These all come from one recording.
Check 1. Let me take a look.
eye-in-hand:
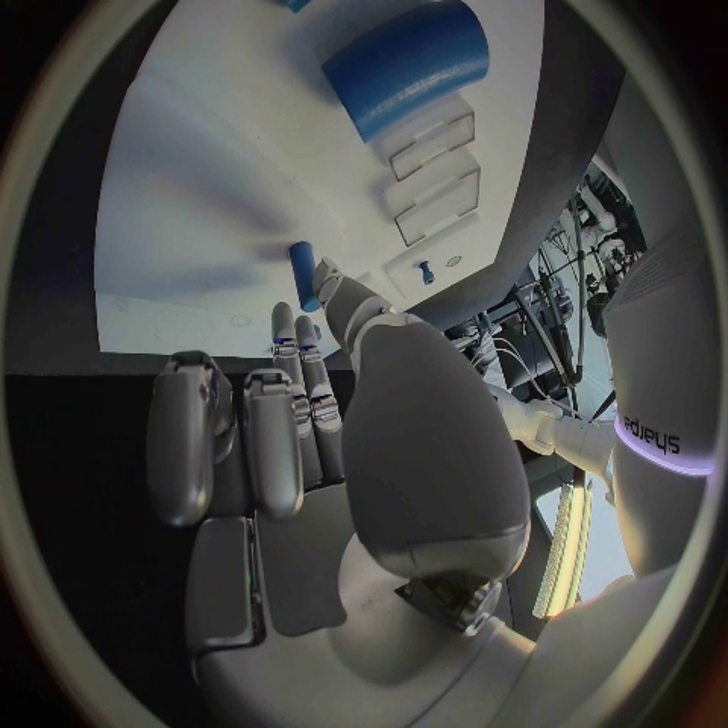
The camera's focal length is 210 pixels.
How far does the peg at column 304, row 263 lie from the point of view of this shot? ~12.7 cm.
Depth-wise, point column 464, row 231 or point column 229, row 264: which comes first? Point column 229, row 264.
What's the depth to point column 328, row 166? ~9.5 cm.
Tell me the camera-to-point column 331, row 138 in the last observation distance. ~8.1 cm.
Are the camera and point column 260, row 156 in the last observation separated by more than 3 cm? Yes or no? Yes.
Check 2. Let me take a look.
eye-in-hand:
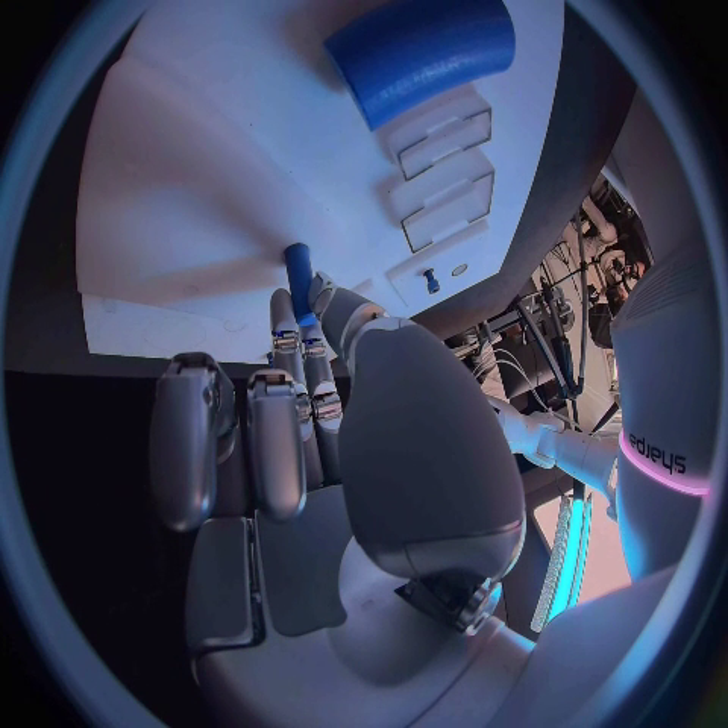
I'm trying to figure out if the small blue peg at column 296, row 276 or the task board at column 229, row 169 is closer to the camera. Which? The task board.
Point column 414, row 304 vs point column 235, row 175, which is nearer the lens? Point column 235, row 175.
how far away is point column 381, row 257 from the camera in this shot ~17.3 cm.
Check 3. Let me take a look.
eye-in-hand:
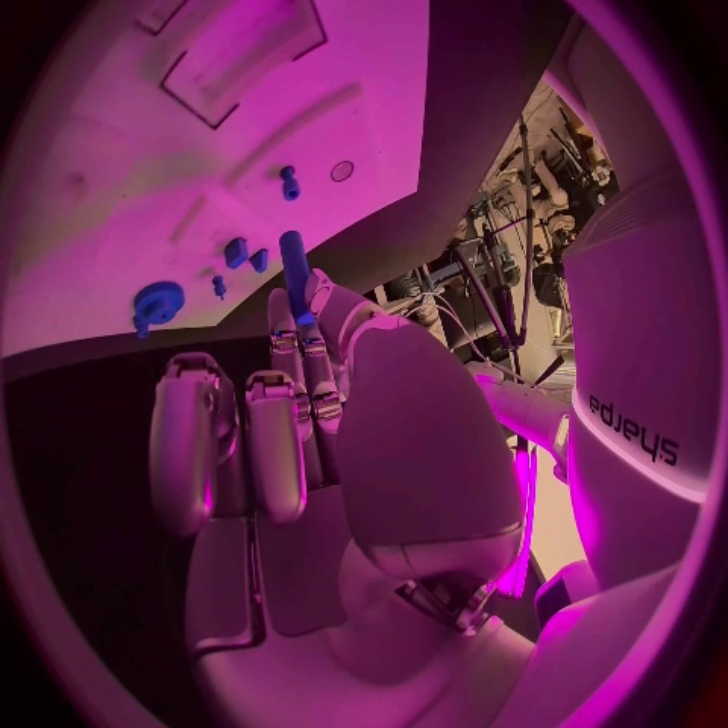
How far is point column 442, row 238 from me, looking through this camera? ~46.4 cm.
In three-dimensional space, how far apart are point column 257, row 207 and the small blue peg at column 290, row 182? ~4.3 cm.
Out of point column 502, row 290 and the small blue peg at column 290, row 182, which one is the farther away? Point column 502, row 290.
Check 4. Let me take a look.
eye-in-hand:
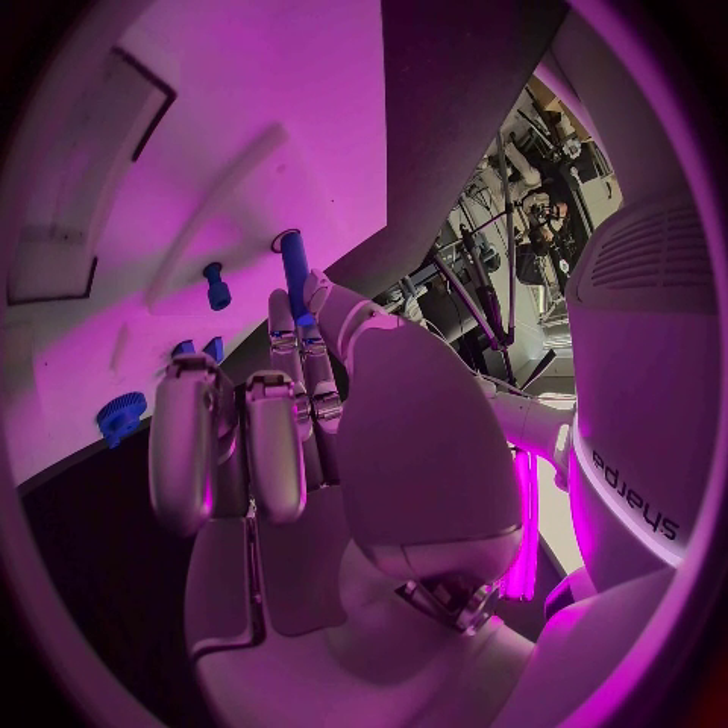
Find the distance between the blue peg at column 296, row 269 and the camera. ~12.2 cm.
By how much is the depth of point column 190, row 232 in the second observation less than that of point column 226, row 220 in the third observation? 5.9 cm.
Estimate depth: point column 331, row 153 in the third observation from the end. ~8.1 cm.
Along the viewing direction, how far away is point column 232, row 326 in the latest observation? ~18.6 cm.
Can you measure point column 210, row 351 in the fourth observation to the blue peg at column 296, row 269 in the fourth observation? ~12.6 cm.
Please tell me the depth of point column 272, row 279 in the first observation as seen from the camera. ~16.3 cm.
